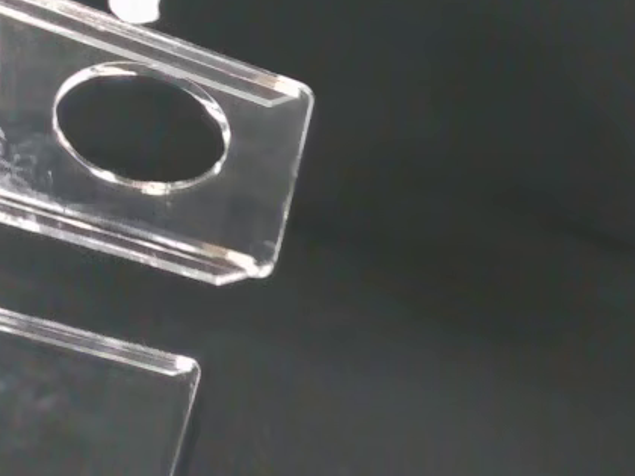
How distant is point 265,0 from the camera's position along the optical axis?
0.611m

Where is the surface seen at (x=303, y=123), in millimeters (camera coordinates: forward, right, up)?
(271, -4, 34)

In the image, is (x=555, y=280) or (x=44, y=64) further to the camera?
(x=555, y=280)

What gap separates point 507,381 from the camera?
18.76 inches

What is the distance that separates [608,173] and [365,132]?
174mm

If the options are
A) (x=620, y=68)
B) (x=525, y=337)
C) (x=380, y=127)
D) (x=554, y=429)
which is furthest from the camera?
(x=620, y=68)

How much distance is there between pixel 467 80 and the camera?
2.054 feet

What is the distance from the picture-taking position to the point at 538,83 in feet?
2.130

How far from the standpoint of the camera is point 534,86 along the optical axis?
0.646 metres

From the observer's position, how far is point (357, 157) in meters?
0.546

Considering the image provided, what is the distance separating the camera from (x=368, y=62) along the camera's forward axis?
1.986ft

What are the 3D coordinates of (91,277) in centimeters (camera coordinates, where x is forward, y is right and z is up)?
(44.2, -10.6, -1.9)

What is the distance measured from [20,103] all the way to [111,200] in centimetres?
3.6

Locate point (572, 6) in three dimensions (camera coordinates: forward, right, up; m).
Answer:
(0.729, 0.203, 0.185)

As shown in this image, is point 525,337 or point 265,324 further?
point 525,337

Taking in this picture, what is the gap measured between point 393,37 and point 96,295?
11.75 inches

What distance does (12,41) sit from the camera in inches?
9.94

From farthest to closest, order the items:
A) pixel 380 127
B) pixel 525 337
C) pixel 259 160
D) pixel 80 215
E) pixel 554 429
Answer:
pixel 380 127
pixel 525 337
pixel 554 429
pixel 259 160
pixel 80 215

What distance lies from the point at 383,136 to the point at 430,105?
0.052 m

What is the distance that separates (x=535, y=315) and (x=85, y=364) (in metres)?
0.245

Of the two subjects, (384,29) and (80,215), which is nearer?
(80,215)

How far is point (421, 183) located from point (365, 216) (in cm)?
5.1

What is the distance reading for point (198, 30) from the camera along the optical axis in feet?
1.881
